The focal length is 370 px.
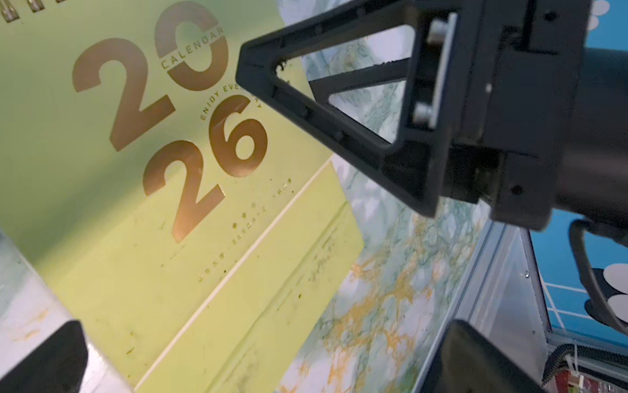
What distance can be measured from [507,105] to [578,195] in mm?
47

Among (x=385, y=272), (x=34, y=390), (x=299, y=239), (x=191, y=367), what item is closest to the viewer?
(x=34, y=390)

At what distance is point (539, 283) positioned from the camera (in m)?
0.598

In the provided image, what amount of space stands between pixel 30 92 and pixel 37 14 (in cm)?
2.6

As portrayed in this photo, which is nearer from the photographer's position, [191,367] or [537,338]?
[191,367]

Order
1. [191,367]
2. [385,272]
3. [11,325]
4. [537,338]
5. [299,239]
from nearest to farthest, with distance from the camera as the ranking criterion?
[11,325] → [191,367] → [299,239] → [385,272] → [537,338]

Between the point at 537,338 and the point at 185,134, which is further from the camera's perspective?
the point at 537,338

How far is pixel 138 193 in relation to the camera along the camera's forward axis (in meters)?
0.145

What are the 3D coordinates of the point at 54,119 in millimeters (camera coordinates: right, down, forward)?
(-94, -26, 118)

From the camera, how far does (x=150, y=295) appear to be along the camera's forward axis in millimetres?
155

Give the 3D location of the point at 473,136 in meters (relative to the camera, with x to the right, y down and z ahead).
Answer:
(0.041, -0.016, 0.102)

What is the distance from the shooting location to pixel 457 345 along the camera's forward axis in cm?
10.2

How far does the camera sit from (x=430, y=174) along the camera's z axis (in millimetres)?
103

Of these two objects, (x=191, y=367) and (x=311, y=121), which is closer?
(x=311, y=121)

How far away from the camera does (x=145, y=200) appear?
0.148 metres

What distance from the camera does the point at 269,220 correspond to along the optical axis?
0.663 ft

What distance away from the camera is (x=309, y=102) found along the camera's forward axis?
0.391 feet

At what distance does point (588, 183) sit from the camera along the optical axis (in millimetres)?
130

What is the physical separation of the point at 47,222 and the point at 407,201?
0.121 meters

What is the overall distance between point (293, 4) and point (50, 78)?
13.6 cm

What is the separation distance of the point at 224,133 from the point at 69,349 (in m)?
0.108

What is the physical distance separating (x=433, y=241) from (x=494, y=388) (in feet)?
0.906

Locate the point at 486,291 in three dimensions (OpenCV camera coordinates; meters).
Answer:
(0.179, 0.089, 0.445)
